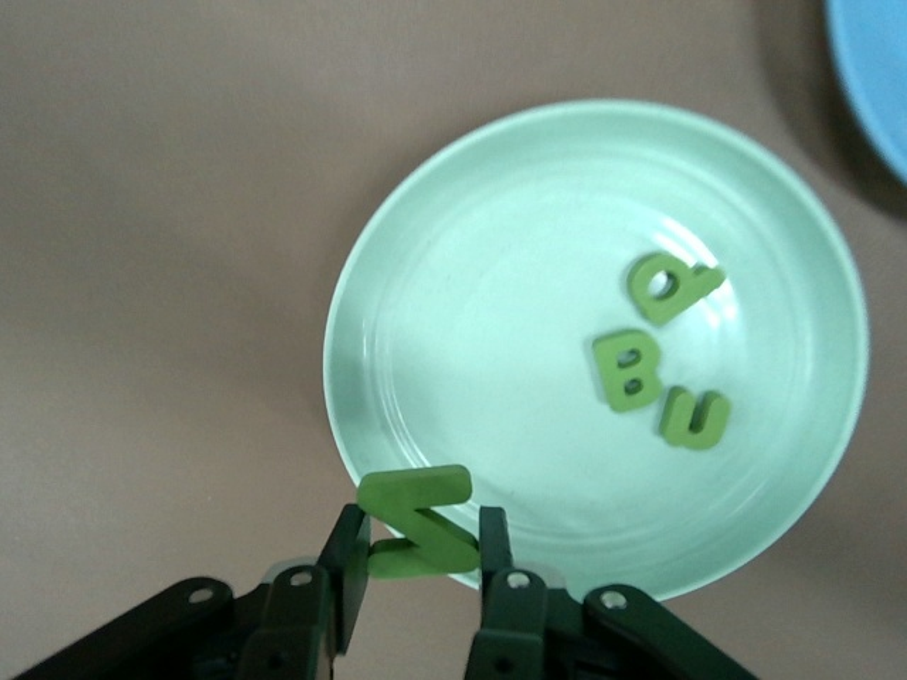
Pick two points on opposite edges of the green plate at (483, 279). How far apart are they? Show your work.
Real size ≈ 19.5 cm
Opposite edges: (372, 217), (840, 458)
Size in the image = √((840 - 372)² + (458 - 217)²) = 526 px
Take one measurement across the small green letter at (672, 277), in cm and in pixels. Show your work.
Real size ≈ 2.4 cm
Opposite edges: (656, 254), (691, 305)
Size in the image = √((691 - 656)² + (305 - 254)²) = 62 px
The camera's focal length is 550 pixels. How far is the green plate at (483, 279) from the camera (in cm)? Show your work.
Depth = focal length × real size / size in the image = 550 × 19.5 / 526 = 20.4 cm
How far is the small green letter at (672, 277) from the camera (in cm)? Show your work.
Depth = focal length × real size / size in the image = 550 × 2.4 / 62 = 21.3 cm
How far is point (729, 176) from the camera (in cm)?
18.9
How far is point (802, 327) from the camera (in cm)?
20.4
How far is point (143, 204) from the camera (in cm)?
22.5
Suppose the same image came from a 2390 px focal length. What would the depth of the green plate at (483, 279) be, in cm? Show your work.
Depth = focal length × real size / size in the image = 2390 × 19.5 / 526 = 88.6 cm
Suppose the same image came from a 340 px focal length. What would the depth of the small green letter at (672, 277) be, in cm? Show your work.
Depth = focal length × real size / size in the image = 340 × 2.4 / 62 = 13.2 cm
